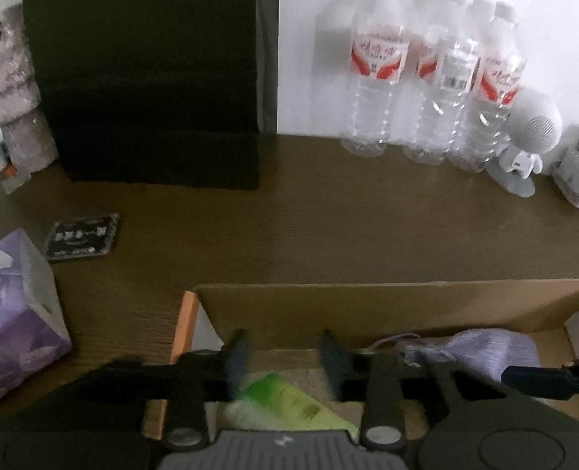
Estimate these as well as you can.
A string stretched from the spot at pixel x=564, y=261 to the spot at pixel x=404, y=119 would measure 26 cm.
A string stretched from the spot at pixel x=491, y=110 to the spot at pixel x=195, y=45 would measure 32 cm.
A string stretched from the spot at pixel x=19, y=334 to the spot at pixel x=254, y=321 would measure 16 cm.
The spot at pixel x=254, y=321 appears at a camera distance of 20 cm.
Measured from the camera, the spot at pixel x=328, y=91 is 39 cm away.
Looking through the camera, the spot at pixel x=195, y=45 is about 24 cm away.
The spot at pixel x=404, y=119 sits 38 cm from the camera.
